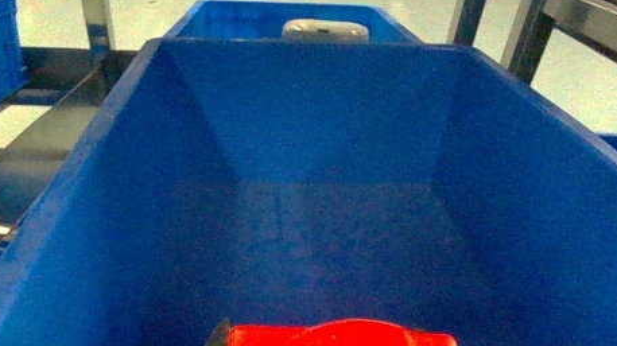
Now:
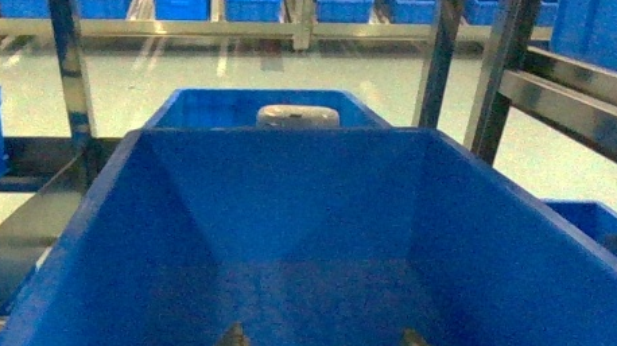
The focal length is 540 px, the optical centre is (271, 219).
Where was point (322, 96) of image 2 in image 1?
[352, 11]
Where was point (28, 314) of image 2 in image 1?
[45, 218]
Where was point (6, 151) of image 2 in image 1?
[23, 62]
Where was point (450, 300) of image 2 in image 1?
[474, 227]
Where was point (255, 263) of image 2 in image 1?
[275, 182]
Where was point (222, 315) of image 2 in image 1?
[241, 233]
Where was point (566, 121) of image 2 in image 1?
[615, 44]
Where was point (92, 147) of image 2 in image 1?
[111, 60]
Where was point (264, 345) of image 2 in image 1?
[282, 263]
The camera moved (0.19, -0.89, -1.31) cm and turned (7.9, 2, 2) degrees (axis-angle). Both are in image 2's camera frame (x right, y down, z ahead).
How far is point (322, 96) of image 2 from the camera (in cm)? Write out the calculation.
In image 1: (352, 11)
Lens distortion: small
Without the rotation = (352, 11) rotated by (-7.9, -2, -2) degrees = (324, 91)
Disparity in y = 91 - 96 = -5 px, too small to triangulate
Depth by eye ≈ 103.9 cm
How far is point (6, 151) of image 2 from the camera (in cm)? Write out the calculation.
In image 1: (23, 62)
Lens distortion: small
Without the rotation = (23, 62) rotated by (-7.9, -2, -2) degrees = (3, 147)
Disparity in y = 147 - 151 = -4 px, too small to triangulate
Depth by eye ≈ 106.3 cm
